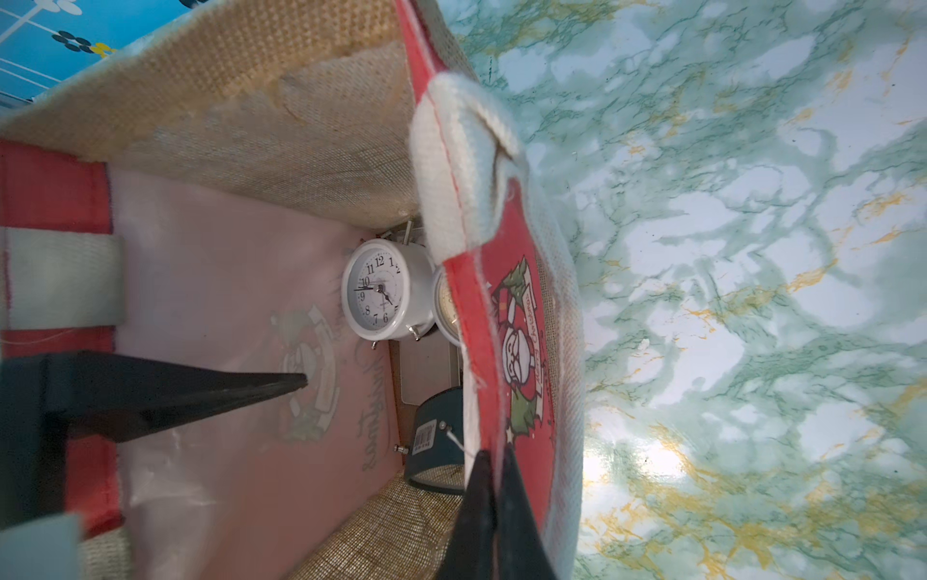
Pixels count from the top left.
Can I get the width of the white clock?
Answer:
approximately 7.7 centimeters
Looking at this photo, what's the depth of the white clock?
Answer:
approximately 28.1 centimeters
